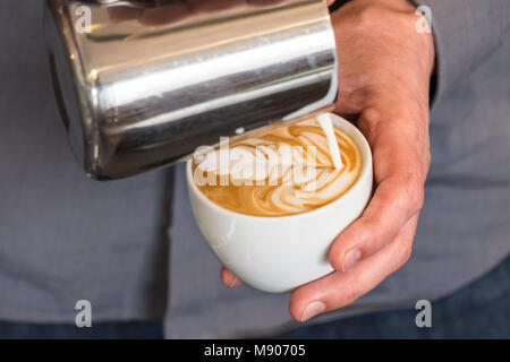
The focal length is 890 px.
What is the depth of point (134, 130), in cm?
36.9
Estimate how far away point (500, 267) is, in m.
0.616
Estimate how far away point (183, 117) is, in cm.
37.4
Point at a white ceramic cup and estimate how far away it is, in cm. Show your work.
Position in the image: (281, 235)
Endpoints: (218, 256), (370, 197)
Apparent span = sqrt((370 - 218)**2 + (256 - 197)**2) = 163 px
True span ~ 7.9 cm
Distance = focal length * true span / apparent span = 890 * 7.9 / 163 = 43.1 cm
